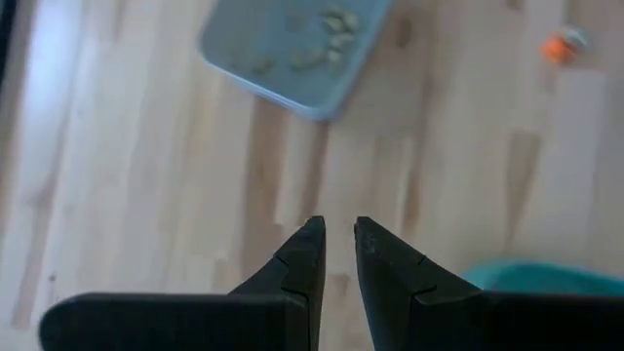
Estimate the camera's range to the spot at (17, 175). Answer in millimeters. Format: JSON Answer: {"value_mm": 374}
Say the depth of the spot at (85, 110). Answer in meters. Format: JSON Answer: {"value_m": 0.371}
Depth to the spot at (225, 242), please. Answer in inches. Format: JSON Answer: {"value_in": 13.5}
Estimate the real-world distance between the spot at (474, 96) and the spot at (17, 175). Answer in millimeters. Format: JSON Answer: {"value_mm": 530}
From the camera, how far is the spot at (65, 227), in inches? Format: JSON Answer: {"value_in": 14.3}
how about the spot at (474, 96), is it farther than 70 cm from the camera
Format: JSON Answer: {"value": false}
